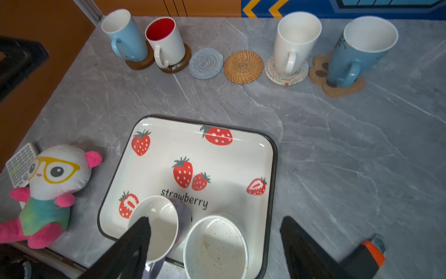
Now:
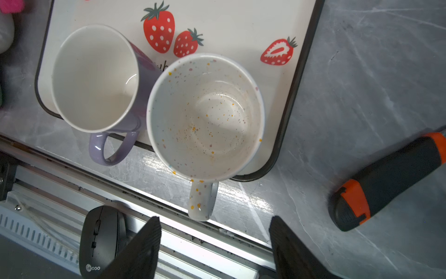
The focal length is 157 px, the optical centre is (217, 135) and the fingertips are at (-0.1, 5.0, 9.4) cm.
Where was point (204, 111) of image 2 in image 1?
[213, 231]
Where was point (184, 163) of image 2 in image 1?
[202, 277]
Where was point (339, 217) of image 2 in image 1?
out of view
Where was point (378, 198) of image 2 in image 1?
out of view
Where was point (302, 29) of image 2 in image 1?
[268, 173]
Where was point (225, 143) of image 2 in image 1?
[229, 256]
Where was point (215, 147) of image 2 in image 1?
[222, 260]
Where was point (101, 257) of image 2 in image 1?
out of view
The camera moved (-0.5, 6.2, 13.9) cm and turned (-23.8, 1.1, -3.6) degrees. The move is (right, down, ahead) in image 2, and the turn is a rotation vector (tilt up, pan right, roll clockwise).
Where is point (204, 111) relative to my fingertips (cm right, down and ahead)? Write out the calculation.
In image 1: (213, 231)
Lens distortion: small, but non-square pixels can throw off triangulation
Depth ≈ 20.5 cm
Right of the camera ≈ -1.8 cm
Down from the camera ≈ -2.9 cm
From the fingertips = (right, down, depth) - fingertips = (-1.8, -2.9, 20.5) - (-0.1, 5.0, 9.4) = (-1.7, -7.9, 11.1) cm
Would closing now pinch that exact spot? no
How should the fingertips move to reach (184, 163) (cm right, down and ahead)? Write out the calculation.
In image 1: (202, 277)
Lens distortion: small, but non-square pixels can throw off triangulation
Depth ≈ 13.5 cm
Right of the camera = (x - centre x) × depth / focal length = (184 - 217) × 13.5 / 157 = -2.8 cm
Down from the camera = (y - centre y) × depth / focal length = (163 - 135) × 13.5 / 157 = 2.4 cm
From the fingertips = (right, down, depth) - fingertips = (-2.8, 2.4, 13.5) - (-0.1, 5.0, 9.4) = (-2.7, -2.6, 4.1) cm
Would closing now pinch that exact spot? no
